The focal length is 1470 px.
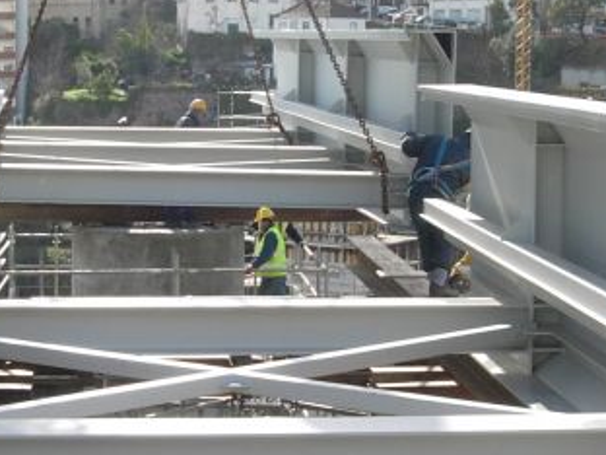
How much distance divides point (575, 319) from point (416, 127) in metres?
5.04

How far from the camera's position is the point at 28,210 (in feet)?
38.3

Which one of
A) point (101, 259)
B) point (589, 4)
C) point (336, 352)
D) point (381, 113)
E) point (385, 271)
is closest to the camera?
point (336, 352)

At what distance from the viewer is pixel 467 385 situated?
7.41 meters

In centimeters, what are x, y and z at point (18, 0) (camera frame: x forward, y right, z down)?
(2080, -409, -325)

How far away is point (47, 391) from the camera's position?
7.42 m

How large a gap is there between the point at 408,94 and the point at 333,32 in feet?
6.92

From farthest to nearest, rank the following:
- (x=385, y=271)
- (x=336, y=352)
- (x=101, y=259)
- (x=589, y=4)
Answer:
(x=589, y=4)
(x=101, y=259)
(x=385, y=271)
(x=336, y=352)

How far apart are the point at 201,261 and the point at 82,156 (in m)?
2.58

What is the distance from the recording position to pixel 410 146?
10.3 metres

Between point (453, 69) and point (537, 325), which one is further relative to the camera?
point (453, 69)

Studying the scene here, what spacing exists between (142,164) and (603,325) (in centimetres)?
720

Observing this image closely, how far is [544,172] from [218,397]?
1.96 meters

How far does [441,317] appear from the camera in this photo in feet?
23.9

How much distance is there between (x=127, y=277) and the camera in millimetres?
14767

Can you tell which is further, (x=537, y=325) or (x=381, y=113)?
(x=381, y=113)

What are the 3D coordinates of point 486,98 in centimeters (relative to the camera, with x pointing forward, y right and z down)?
(709, 89, -63)

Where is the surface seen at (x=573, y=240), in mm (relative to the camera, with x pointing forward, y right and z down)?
(6964, 1275, 57)

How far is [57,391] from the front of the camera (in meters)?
7.43

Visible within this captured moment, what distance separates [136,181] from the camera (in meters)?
11.1

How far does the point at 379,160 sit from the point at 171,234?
15.3 feet

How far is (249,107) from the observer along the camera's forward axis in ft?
209

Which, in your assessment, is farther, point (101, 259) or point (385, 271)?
point (101, 259)
